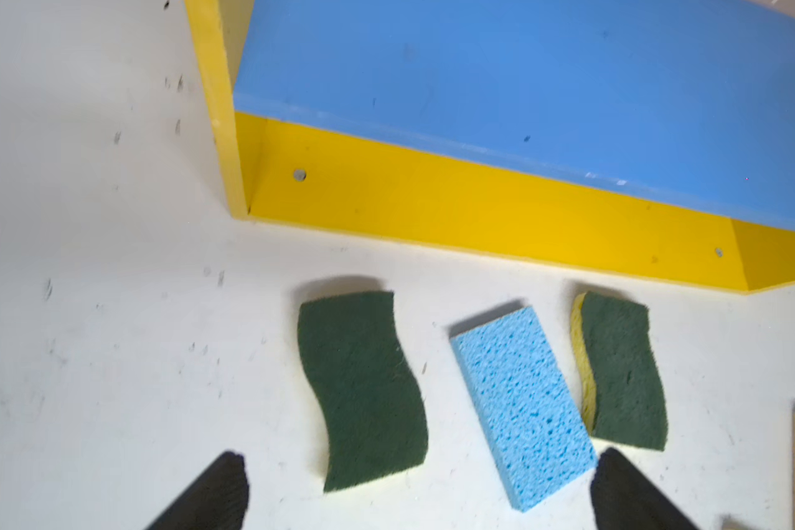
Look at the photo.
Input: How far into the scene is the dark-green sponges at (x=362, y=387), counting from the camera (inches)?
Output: 10.9in
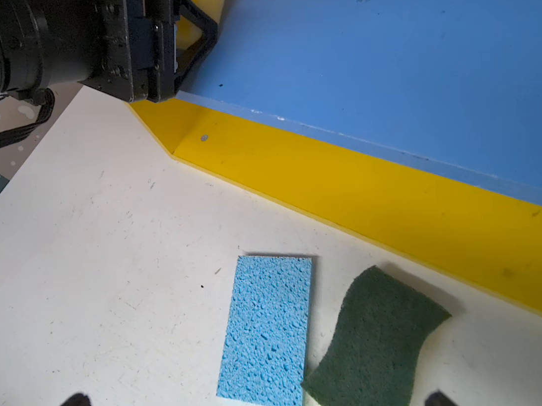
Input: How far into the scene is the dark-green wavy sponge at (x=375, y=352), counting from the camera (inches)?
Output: 9.9in
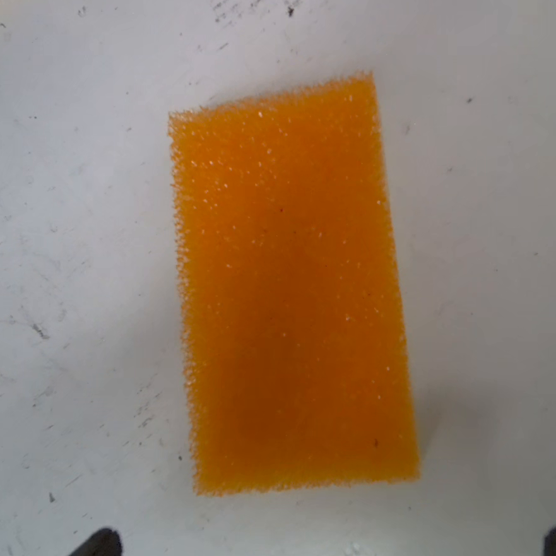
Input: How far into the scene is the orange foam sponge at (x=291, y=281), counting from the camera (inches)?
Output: 5.1in
